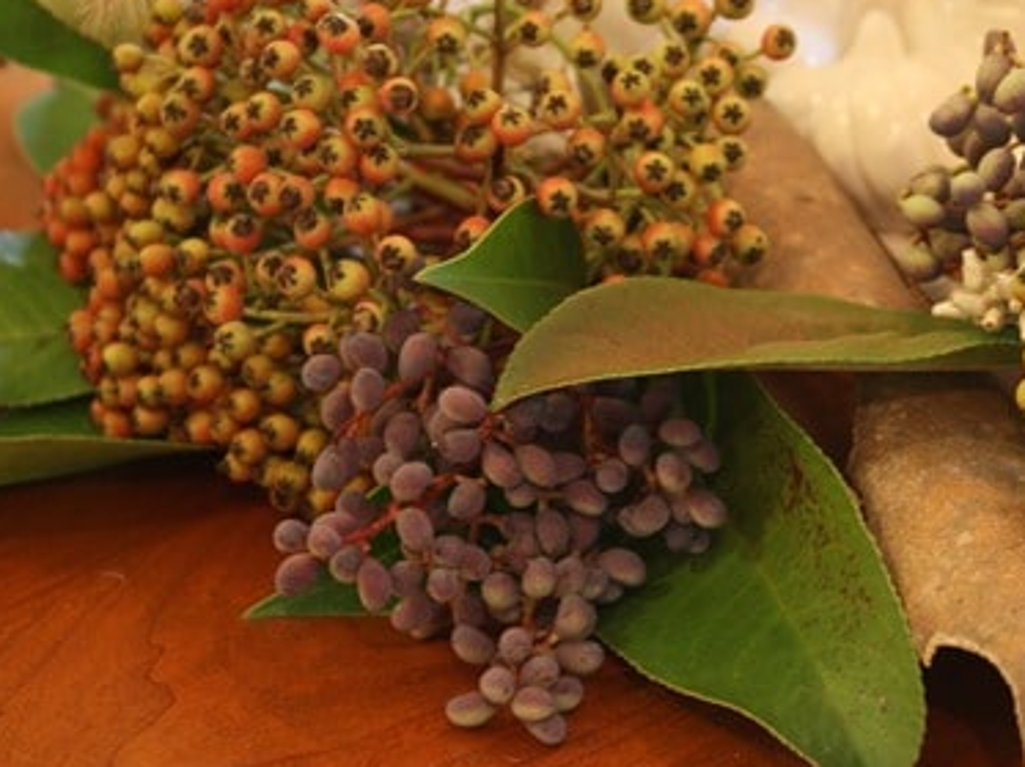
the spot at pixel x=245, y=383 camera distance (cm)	60.4
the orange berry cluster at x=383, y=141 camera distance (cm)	58.0
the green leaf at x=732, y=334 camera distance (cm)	56.5
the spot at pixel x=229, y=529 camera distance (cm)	61.9
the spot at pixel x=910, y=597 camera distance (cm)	55.3
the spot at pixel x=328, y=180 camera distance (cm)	58.1
